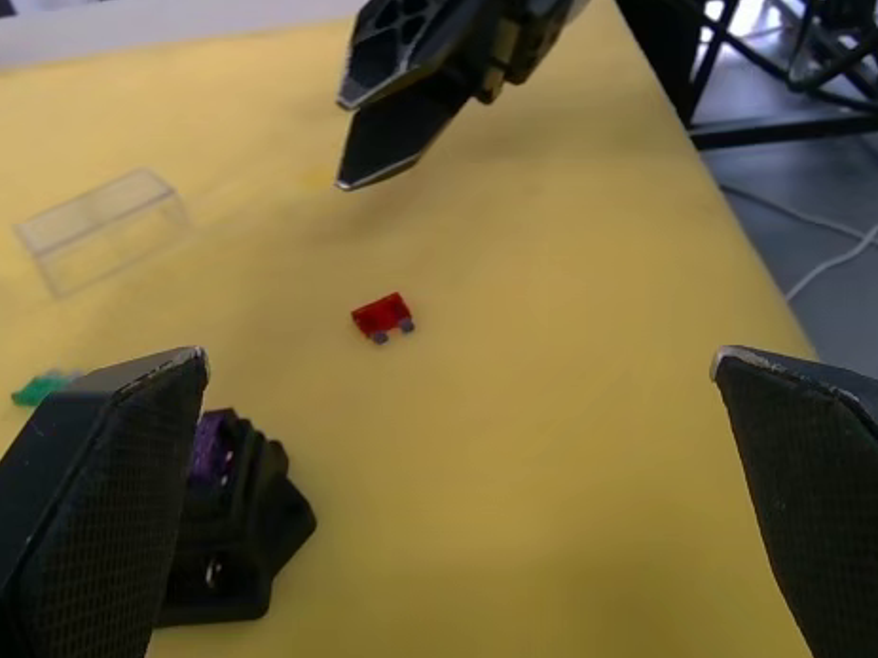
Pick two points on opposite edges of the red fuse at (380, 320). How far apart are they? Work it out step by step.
Real size ≈ 1.8 cm
Edges: (361, 329), (408, 309)
Size in the image = √((408 − 361)² + (329 − 309)²) = 51 px
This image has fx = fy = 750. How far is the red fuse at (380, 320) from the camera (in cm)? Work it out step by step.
Depth = focal length × real size / size in the image = 750 × 1.8 / 51 = 26.5 cm
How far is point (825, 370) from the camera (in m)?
0.08
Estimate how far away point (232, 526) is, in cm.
17.2
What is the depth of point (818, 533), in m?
0.08
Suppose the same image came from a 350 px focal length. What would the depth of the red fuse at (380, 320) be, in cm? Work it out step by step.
Depth = focal length × real size / size in the image = 350 × 1.8 / 51 = 12.4 cm
